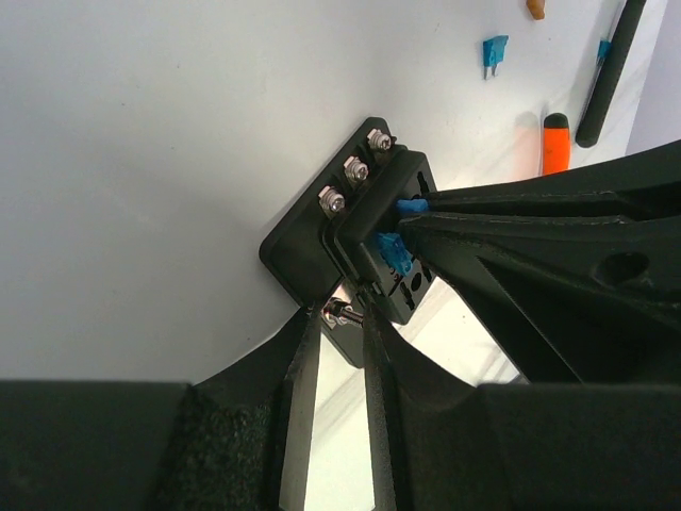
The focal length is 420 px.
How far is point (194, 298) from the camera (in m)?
0.120
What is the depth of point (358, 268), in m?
0.153
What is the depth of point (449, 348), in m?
0.273
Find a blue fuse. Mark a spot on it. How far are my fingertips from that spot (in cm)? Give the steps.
Where the fingertips would meet: pixel (322, 307), depth ≈ 15.0 cm
Blue fuse: pixel (493, 47), depth ≈ 20.6 cm
Ahead = object depth - fingertip depth = 20.6 - 15.0 = 5.6 cm
Right of the fingertips ≈ 8.2 cm
Down from the fingertips ≈ -12.2 cm
Distance = sqrt(ahead^2 + right^2 + down^2) = sqrt(5.6^2 + 8.2^2 + (-12.2)^2) = 15.7 cm
